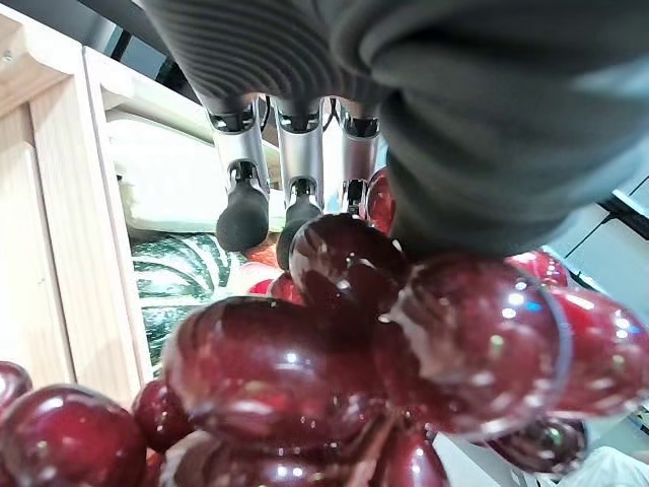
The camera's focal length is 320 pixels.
- measured distance the surface at (437,429) to the surface at (378,191): 9.3 centimeters.
- 3D dist the surface at (446,121) to the surface at (230,259): 39.8 centimeters.
- point-to-point distance the surface at (590,331)–the surface at (457,219): 3.5 centimeters.
- the surface at (446,121) depth (from camera): 5.3 centimeters.
